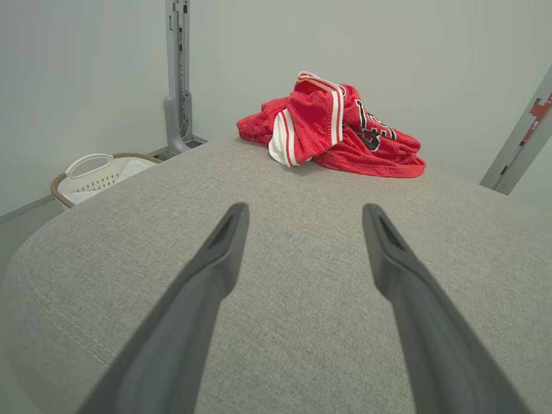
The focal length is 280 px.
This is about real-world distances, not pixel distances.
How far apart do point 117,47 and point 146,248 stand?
655 mm

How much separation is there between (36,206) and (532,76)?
1161 millimetres

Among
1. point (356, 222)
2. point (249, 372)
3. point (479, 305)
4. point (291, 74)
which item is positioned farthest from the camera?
point (291, 74)

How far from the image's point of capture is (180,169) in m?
0.362

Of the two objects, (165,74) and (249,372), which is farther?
(165,74)

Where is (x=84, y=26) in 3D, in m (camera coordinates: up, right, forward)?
(0.388, -0.410, 0.595)

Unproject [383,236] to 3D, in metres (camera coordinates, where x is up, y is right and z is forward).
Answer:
(-0.009, 0.034, 0.086)

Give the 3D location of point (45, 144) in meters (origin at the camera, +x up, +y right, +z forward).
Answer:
(0.136, -0.501, 0.624)

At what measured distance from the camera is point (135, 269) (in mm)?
240

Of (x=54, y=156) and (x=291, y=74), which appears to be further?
(x=291, y=74)

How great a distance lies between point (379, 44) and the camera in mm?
661

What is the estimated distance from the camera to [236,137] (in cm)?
46.8

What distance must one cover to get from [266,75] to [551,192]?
83.1 centimetres

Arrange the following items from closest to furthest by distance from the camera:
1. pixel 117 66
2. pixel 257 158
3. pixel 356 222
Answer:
pixel 356 222 → pixel 257 158 → pixel 117 66

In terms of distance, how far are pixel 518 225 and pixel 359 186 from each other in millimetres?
222

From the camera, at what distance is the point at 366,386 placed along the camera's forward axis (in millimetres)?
187

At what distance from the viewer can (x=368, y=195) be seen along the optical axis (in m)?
0.350

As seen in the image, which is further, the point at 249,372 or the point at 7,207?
the point at 7,207

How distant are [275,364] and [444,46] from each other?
2.443 feet

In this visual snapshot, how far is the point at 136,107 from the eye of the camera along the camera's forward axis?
0.791 meters

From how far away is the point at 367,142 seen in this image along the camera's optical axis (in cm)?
40.6

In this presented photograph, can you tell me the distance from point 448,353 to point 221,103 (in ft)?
3.267

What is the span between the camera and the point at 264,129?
0.410 m
